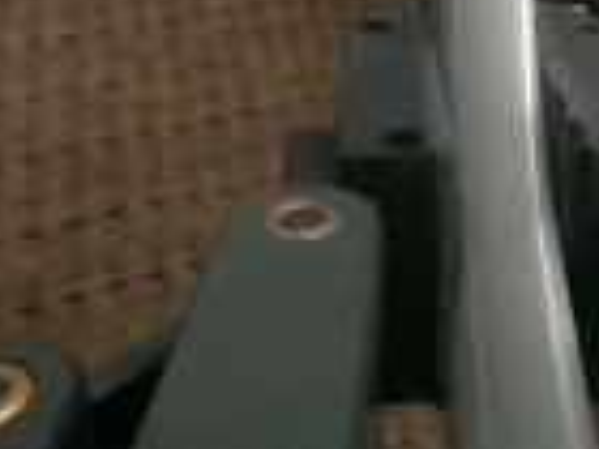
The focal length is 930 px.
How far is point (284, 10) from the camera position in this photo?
14.46 inches

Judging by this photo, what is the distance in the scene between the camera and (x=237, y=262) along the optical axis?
76mm

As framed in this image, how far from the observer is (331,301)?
0.071 metres

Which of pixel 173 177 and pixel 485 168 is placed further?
pixel 173 177

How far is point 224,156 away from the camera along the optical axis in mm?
321

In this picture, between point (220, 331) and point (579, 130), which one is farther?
point (579, 130)

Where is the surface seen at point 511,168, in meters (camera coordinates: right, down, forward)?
(0.021, -0.005, 0.089)

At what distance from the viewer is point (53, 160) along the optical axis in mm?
308

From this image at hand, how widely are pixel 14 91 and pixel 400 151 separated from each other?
10.21 inches

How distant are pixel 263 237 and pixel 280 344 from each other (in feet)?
0.046

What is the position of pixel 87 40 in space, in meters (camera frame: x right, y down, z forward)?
(-0.074, -0.066, 0.339)

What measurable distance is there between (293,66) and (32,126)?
0.096m

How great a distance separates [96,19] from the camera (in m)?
0.346

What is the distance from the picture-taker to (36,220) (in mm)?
295

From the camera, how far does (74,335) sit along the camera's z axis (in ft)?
0.904

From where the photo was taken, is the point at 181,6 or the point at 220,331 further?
the point at 181,6

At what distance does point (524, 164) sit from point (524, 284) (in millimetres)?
13

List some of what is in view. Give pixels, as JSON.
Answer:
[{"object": "hanger", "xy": [519, 190]}]
